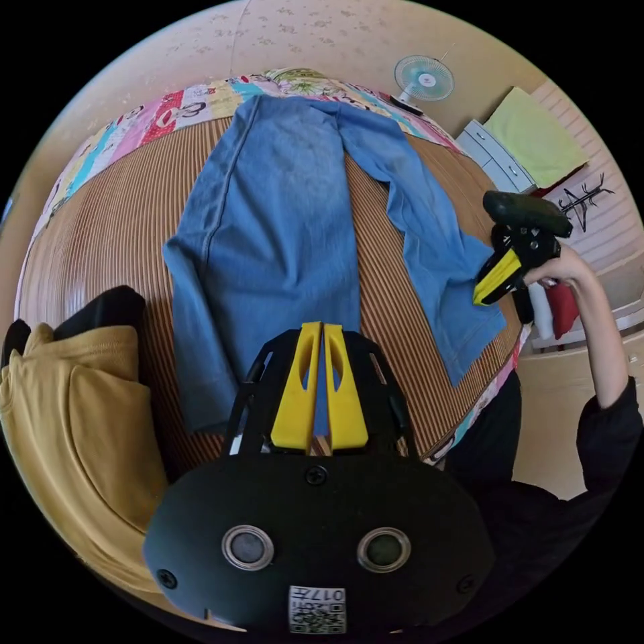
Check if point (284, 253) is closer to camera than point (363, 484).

No

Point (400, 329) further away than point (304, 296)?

Yes

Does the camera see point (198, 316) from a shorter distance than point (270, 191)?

Yes

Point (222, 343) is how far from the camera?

8.9 inches

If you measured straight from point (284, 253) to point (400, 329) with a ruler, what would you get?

9.0 inches

